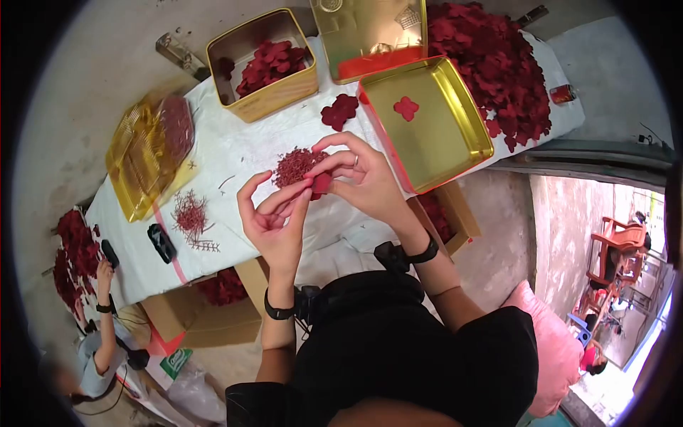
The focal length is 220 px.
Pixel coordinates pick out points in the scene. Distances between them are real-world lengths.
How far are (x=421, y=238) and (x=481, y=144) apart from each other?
1.094 ft

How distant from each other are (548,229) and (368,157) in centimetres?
183.1

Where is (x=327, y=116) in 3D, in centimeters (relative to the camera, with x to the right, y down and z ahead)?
(-4.2, -20.2, 41.1)

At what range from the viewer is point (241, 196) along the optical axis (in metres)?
0.221

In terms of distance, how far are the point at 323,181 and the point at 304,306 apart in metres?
0.199

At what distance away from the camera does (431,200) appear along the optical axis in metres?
0.846

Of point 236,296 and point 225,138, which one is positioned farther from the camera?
point 236,296

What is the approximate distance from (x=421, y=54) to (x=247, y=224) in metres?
0.518

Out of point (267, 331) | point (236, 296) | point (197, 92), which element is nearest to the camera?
point (267, 331)

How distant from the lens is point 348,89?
1.372 ft

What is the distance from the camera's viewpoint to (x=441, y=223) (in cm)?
89.3

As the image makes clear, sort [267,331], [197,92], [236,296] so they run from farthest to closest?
[236,296] → [197,92] → [267,331]

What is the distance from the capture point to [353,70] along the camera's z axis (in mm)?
441

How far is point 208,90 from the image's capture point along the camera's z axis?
37.6cm

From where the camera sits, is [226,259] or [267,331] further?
[226,259]

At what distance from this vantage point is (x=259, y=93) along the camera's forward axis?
0.310m

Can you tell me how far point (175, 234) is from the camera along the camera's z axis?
0.425 meters

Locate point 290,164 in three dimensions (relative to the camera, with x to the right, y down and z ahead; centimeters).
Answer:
(-11.6, -10.4, 42.4)

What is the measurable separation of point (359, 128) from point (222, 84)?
13.33 inches

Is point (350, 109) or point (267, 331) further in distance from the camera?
point (350, 109)

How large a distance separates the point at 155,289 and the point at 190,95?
0.567m

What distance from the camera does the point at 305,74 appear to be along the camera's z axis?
31.6cm

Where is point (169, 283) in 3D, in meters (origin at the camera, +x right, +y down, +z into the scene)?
(-0.490, 0.184, 0.434)
